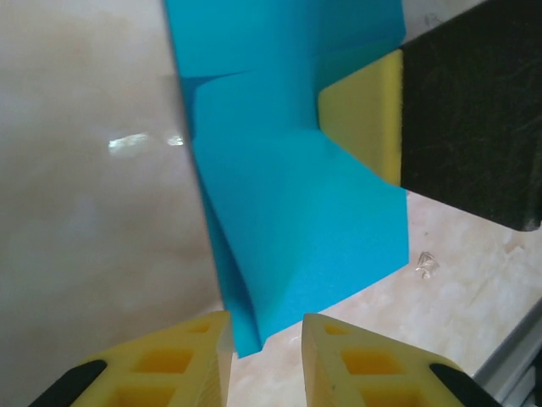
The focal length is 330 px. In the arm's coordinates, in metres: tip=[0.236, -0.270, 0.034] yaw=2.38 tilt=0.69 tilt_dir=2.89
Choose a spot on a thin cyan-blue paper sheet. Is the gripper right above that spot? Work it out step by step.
Thin cyan-blue paper sheet: at (307, 228)
Spot straight below the gripper: (232, 303)
Error right in the image ≈ 0.031 m
Error up in the image ≈ 0.021 m
Image right, in the arm's axes = (cos(yaw), sin(yaw)) = (cos(2.38), sin(2.38)) = (-0.724, 0.690)
Image up, in the arm's axes = (-sin(yaw), cos(yaw)) = (-0.690, -0.724)
Move = error right × image right + error up × image up = 0.031 × (-0.724, 0.690) + 0.021 × (-0.690, -0.724) = (-0.037, 0.006) m
New position = tip + move = (0.236, -0.270) + (-0.037, 0.006) = (0.199, -0.264) m
Length of the move = √((-0.037)² + 0.006²) = 0.037 m
Lined up (within 0.02 m)? 0.037 ≥ 0.02, so no
